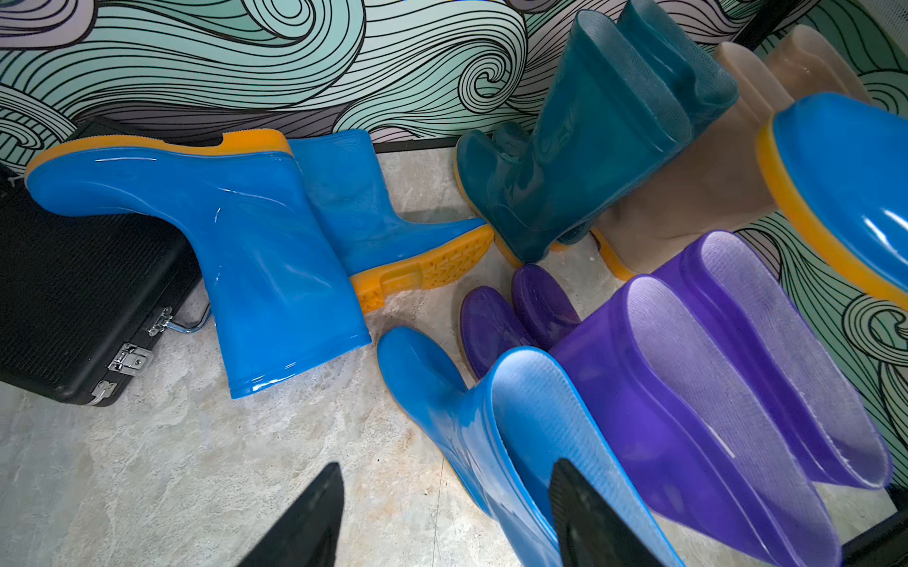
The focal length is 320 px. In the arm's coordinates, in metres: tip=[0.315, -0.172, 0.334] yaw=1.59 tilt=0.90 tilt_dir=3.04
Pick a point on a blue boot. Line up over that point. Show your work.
Blue boot: pixel (225, 192)
Where the gripper would land: (409, 449)
Error right in the image ≈ -0.222 m
Error up in the image ≈ 0.251 m
Image right, in the arm's axes = (cos(yaw), sin(yaw)) = (cos(1.59), sin(1.59)) = (-0.019, 1.000)
Image up, in the arm's axes = (-sin(yaw), cos(yaw)) = (-1.000, -0.019)
Move = error right × image right + error up × image up = -0.222 × (-0.019, 1.000) + 0.251 × (-1.000, -0.019) = (-0.247, -0.227) m
New position = tip + move = (0.315, -0.172) + (-0.247, -0.227) = (0.068, -0.399) m
Distance to move = √((-0.247)² + (-0.227)²) = 0.335 m
Lined up before the move (within 0.02 m)? 0.335 ≥ 0.02, so no
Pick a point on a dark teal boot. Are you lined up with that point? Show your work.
Dark teal boot: pixel (613, 124)
Where the gripper would land: (409, 449)
Error right in the image ≈ 0.169 m
Error up in the image ≈ 0.260 m
Image right, in the arm's axes = (cos(yaw), sin(yaw)) = (cos(1.59), sin(1.59)) = (-0.019, 1.000)
Image up, in the arm's axes = (-sin(yaw), cos(yaw)) = (-1.000, -0.019)
Move = error right × image right + error up × image up = 0.169 × (-0.019, 1.000) + 0.260 × (-1.000, -0.019) = (-0.263, 0.164) m
New position = tip + move = (0.315, -0.172) + (-0.263, 0.164) = (0.052, -0.008) m
Distance to move = √((-0.263)² + 0.164²) = 0.310 m
Lined up (within 0.02 m)? 0.310 ≥ 0.02, so no
